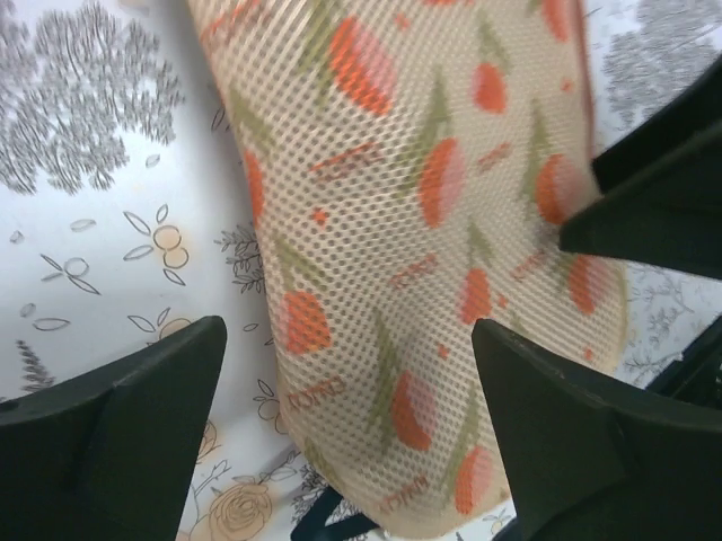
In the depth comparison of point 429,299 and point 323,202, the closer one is point 323,202.
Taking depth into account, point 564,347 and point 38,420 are 19cm apart.
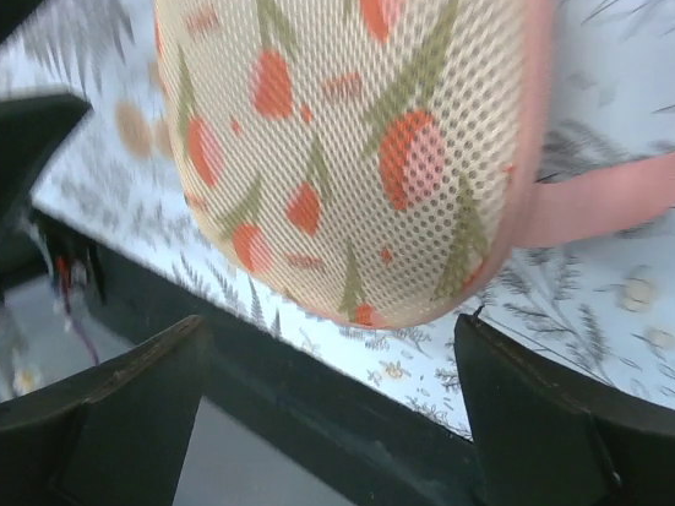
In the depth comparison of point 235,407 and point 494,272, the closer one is point 494,272.
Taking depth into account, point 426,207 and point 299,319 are 17cm apart.
